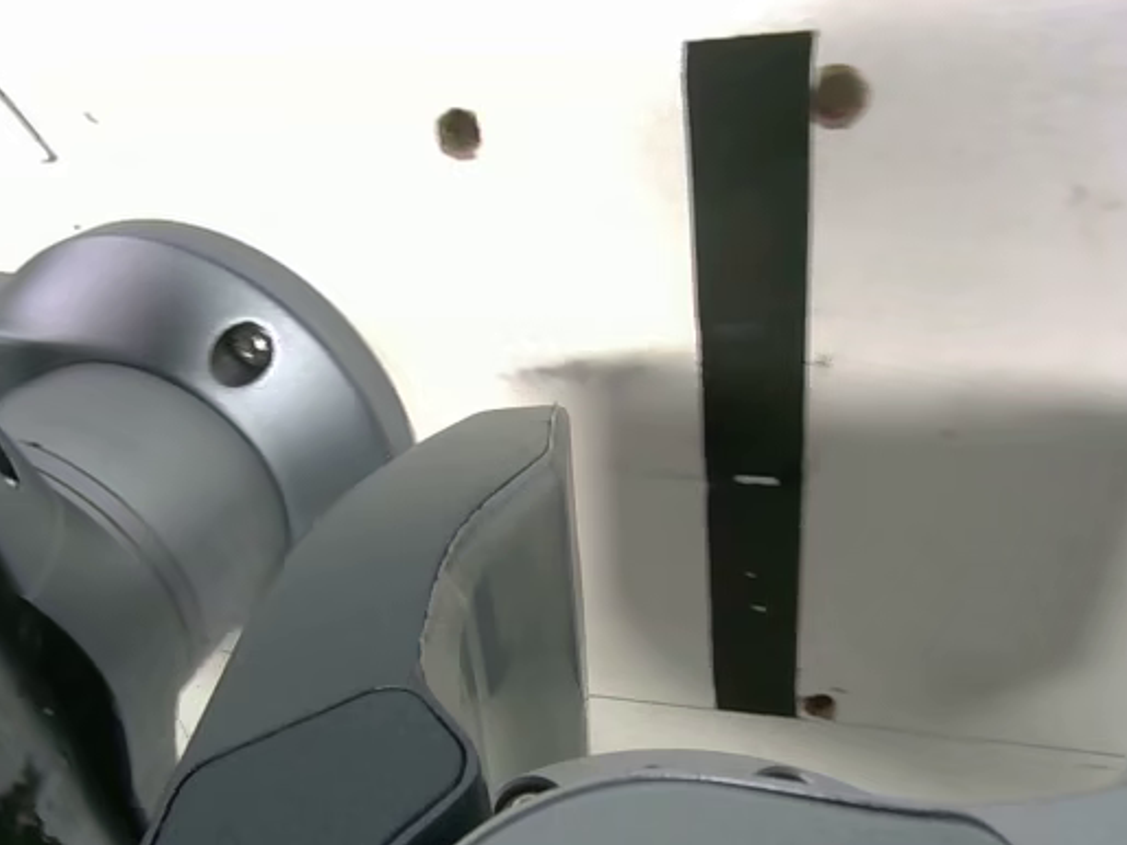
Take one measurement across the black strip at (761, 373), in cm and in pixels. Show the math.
True size ≈ 1.9 cm
Endpoints: (701, 373), (806, 373)
Size in pixels = 806 − 701 = 105 px
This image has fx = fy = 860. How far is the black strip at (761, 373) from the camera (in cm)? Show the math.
Depth = focal length × true size ÷ size in pixels = 860 × 1.9 ÷ 105 = 15.6 cm
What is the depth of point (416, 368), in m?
0.181
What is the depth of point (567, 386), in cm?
17.4
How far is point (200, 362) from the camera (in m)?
0.168
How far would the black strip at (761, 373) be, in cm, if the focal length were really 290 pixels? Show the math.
Depth = focal length × true size ÷ size in pixels = 290 × 1.9 ÷ 105 = 5.2 cm
